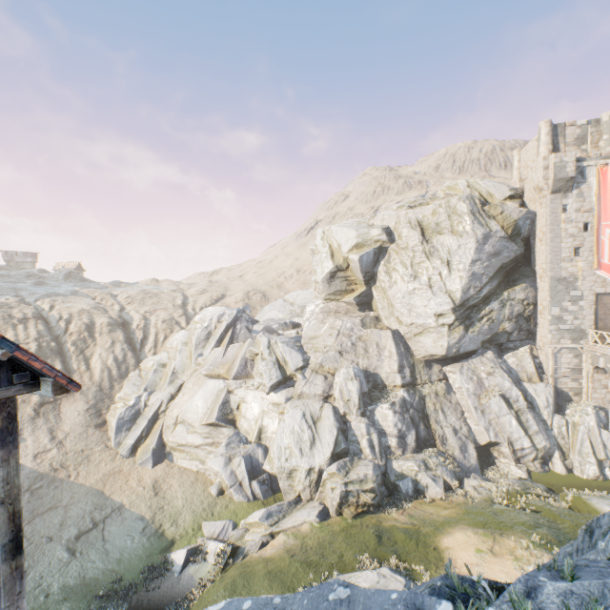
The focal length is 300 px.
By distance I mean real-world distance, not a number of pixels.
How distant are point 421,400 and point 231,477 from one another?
1535cm

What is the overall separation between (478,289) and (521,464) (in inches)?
516

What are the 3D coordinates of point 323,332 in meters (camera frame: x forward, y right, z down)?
(29.56, 1.80, 2.63)

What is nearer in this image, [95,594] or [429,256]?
[95,594]

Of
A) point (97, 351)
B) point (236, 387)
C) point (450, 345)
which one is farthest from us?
point (97, 351)

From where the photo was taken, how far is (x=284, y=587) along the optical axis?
13211 millimetres

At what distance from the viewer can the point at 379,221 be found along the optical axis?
105ft

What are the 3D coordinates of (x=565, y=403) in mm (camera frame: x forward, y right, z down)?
(23672, 20232, 7656)

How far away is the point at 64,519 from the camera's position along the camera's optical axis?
17828mm

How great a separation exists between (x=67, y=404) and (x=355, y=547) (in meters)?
25.8

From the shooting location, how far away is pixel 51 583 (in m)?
14.6

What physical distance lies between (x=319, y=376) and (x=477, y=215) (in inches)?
762

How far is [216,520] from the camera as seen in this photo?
18406mm

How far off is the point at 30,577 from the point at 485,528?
73.3ft

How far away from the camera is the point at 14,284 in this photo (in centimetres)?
5072

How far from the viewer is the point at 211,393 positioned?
2648 centimetres

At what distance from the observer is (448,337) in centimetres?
2503

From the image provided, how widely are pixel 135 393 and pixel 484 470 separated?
29.6 m

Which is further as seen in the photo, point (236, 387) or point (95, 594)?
point (236, 387)

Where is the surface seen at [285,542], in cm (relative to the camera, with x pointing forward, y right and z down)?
(1623, -104, 1266)

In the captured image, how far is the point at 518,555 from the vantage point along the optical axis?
1316 centimetres

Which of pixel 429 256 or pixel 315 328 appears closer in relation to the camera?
pixel 429 256

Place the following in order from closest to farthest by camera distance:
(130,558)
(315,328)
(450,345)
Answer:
(130,558) → (450,345) → (315,328)
